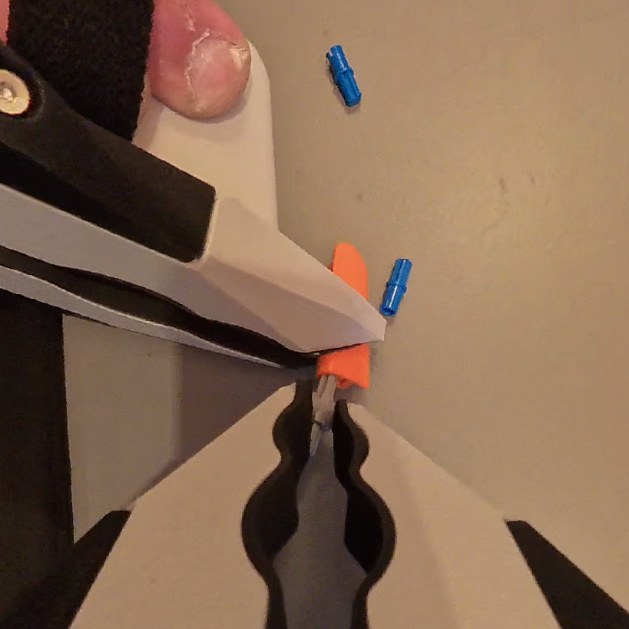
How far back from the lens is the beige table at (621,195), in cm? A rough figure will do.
18 cm
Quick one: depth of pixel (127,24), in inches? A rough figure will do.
4 in
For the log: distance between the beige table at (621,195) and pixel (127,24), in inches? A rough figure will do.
5 in
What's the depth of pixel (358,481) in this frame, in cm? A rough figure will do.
10 cm
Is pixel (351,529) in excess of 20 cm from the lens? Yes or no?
No
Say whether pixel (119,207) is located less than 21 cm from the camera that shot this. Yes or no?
Yes
